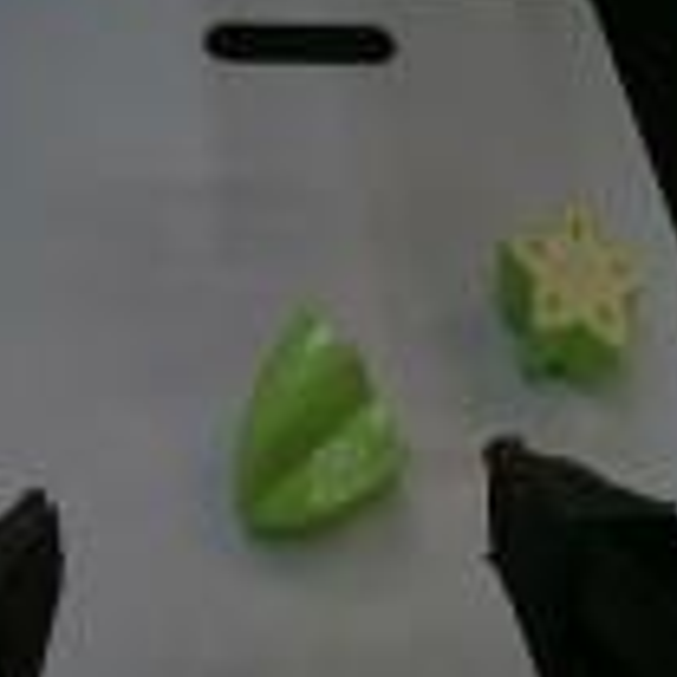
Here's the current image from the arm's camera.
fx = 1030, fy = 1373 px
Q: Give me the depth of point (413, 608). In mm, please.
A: around 311 mm
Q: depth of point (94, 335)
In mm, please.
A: around 344 mm
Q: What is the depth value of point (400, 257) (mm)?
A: around 384 mm
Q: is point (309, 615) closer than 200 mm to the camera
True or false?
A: false
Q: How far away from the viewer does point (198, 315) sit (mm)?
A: around 355 mm
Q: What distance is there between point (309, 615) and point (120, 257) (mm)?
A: around 124 mm
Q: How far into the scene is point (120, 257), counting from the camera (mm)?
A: around 363 mm
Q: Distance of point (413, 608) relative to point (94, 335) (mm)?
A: around 127 mm
